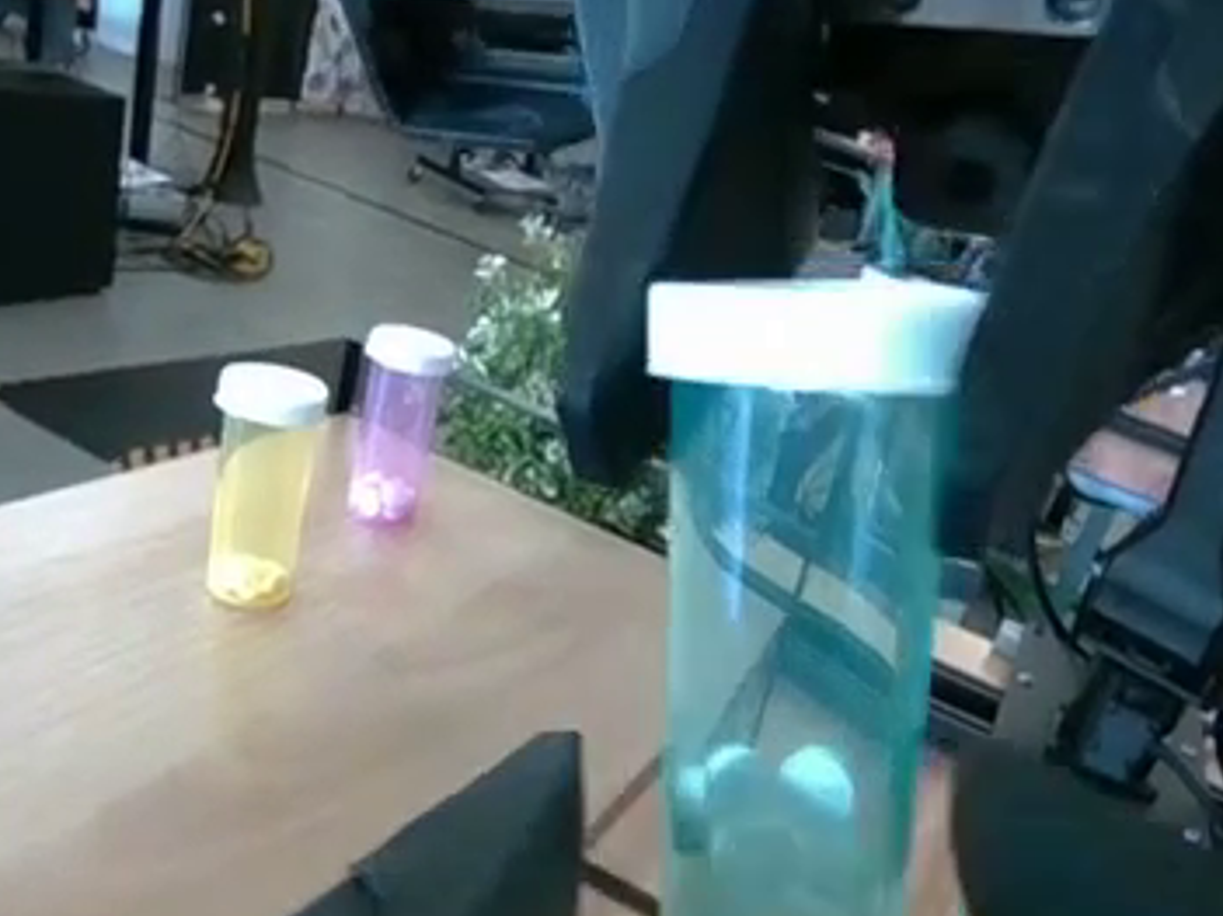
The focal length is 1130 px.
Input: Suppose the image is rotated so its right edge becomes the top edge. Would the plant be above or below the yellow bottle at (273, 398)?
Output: above
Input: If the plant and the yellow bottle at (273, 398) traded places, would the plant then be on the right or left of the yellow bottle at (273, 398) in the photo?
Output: left
